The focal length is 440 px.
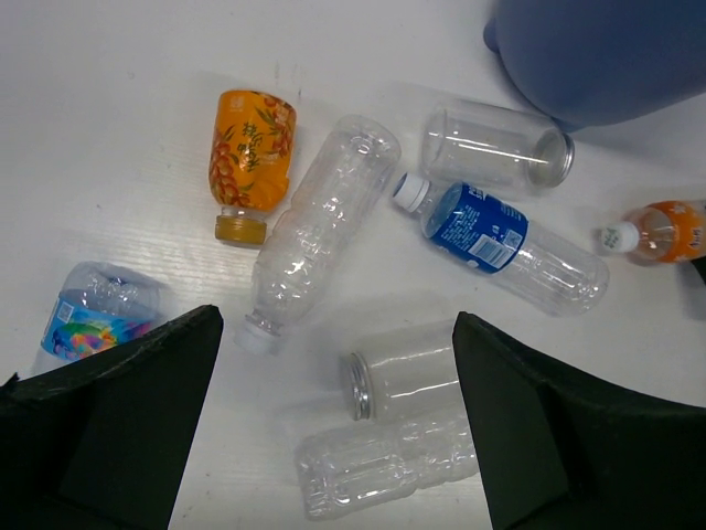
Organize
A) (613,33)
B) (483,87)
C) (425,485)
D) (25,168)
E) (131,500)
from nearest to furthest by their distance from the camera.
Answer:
(131,500)
(613,33)
(25,168)
(425,485)
(483,87)

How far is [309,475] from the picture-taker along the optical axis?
1.233 ft

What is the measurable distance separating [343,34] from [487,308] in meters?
0.294

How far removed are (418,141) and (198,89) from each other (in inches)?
8.03

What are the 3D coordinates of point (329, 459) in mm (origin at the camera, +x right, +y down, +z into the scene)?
(-21, 168, 381)

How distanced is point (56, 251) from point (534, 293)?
0.414 metres

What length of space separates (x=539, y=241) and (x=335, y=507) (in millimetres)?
293

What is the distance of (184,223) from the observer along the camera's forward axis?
1.191ft

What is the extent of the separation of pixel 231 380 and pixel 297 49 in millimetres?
300

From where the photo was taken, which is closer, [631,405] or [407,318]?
[631,405]

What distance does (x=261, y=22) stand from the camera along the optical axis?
386 millimetres

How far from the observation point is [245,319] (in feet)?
1.123

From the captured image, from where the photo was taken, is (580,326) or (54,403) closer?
(54,403)

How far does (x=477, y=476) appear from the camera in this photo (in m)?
0.413

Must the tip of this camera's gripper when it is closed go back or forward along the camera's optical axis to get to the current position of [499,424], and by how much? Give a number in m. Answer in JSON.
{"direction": "back", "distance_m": 0.046}

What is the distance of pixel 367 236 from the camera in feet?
1.308

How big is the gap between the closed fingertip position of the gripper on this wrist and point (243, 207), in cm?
21.4

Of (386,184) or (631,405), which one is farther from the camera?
(386,184)

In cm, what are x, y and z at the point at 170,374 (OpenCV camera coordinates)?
(-4.7, 2.7, 11.0)

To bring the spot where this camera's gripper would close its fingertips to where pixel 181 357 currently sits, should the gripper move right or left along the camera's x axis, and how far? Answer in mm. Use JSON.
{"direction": "left", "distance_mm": 41}

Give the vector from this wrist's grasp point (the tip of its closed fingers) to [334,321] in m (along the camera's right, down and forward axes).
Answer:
(-0.010, 0.031, 0.239)

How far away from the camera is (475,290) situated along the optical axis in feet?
1.382

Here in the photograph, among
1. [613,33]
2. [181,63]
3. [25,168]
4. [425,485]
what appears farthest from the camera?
[425,485]

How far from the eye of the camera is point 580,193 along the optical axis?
45.5 cm

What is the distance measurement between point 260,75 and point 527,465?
38.3 centimetres

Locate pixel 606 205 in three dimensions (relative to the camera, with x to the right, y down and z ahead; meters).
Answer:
(0.272, -0.068, 0.461)

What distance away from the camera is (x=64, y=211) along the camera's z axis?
1.124ft
